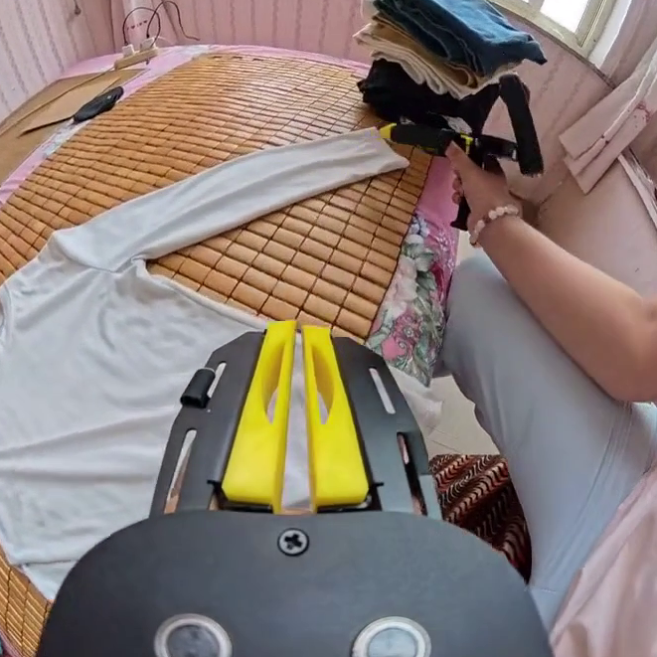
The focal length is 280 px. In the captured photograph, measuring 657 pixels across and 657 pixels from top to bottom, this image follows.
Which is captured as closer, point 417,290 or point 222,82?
point 417,290

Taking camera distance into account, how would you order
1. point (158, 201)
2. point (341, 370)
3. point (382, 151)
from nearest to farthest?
point (341, 370) → point (158, 201) → point (382, 151)

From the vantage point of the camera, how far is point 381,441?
0.073 m

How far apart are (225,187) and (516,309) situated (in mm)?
397

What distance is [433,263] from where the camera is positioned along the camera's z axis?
13.60 inches

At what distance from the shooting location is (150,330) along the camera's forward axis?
255mm

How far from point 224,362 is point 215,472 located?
0.137ft

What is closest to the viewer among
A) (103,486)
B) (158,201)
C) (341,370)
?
(341,370)

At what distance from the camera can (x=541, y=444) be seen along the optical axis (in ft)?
0.740

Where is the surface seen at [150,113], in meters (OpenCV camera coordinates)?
(-0.370, -0.460, 0.411)

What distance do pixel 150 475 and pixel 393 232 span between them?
387mm

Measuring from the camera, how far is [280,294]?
292 millimetres

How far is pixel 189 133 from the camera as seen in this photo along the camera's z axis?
15.28 inches

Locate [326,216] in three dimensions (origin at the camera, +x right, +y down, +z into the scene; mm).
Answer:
(-1, -143, 340)

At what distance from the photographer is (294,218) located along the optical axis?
33.4 cm

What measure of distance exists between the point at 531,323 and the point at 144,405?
404mm

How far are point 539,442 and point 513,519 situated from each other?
0.503 feet

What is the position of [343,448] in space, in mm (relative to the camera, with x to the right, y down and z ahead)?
(4, 32, 71)

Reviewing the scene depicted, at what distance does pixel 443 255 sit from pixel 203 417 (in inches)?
14.38

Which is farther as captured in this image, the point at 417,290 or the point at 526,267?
the point at 417,290

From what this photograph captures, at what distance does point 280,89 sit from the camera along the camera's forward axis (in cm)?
47.3

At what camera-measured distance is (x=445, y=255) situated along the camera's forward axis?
0.360 meters
